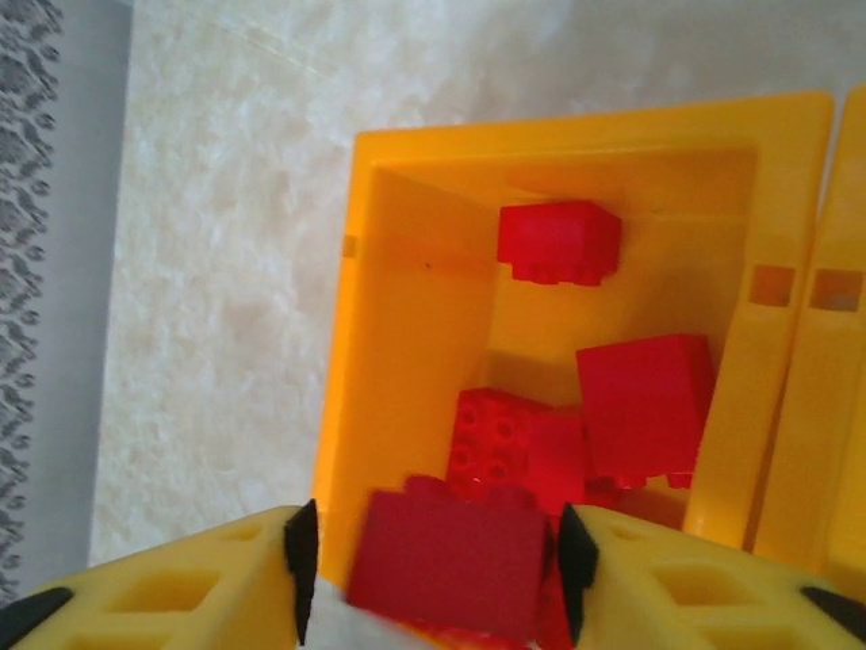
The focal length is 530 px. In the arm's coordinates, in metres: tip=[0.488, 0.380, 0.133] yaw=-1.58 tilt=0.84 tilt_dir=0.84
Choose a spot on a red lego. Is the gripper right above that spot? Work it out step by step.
Red lego: pixel (551, 243)
Where the gripper would land: (611, 465)
Gap right in the image ≈ -0.018 m
Gap up in the image ≈ 0.068 m
Image right, in the arm's axes = (cos(yaw), sin(yaw)) = (cos(-1.58), sin(-1.58)) = (-0.009, -1.000)
Image up, in the arm's axes = (-sin(yaw), cos(yaw)) = (1.000, -0.009)
Move = gap right · image right + gap up · image up = -0.018 · (-0.009, -1.000) + 0.068 · (1.000, -0.009) = (0.068, 0.017) m
Target = tip + move = (0.488, 0.380) + (0.068, 0.017) = (0.556, 0.397) m
Length of the move = √(0.068² + 0.017²) = 0.070 m
Lined up (within 0.02 m)? 0.070 ≥ 0.02, so no
